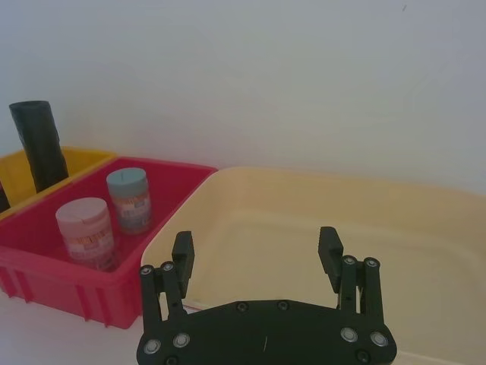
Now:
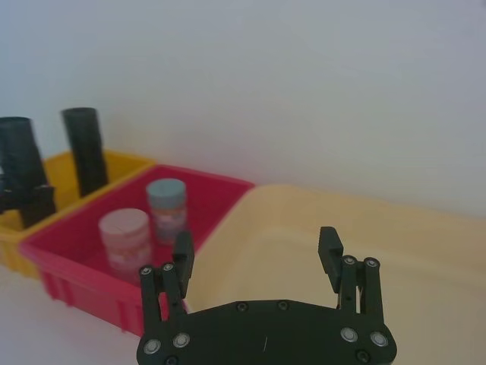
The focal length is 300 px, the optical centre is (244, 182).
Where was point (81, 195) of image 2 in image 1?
[38, 190]
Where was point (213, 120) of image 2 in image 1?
[172, 108]
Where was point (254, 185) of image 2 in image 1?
[217, 169]
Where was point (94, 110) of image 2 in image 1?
[46, 103]
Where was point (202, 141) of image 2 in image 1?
[162, 130]
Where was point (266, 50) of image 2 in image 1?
[219, 35]
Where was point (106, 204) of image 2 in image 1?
[65, 196]
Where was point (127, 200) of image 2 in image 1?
[87, 192]
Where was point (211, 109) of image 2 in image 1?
[169, 97]
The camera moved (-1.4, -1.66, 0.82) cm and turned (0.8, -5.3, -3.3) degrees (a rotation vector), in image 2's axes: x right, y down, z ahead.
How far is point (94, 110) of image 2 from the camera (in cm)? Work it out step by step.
Same point in image 1: (46, 103)
Lens distortion: small
Without the rotation = (46, 103) rotated by (-0.8, 5.3, 3.3) degrees = (89, 102)
Parallax in y = 102 − 110 = -8 px, too small to triangulate
Depth ≈ 42.0 cm
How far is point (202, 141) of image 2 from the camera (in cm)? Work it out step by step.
Same point in image 1: (162, 130)
Lens distortion: small
Without the rotation = (162, 130) rotated by (-0.8, 5.3, 3.3) degrees = (194, 132)
Parallax in y = 132 − 141 = -9 px, too small to triangulate
Depth ≈ 48.4 cm
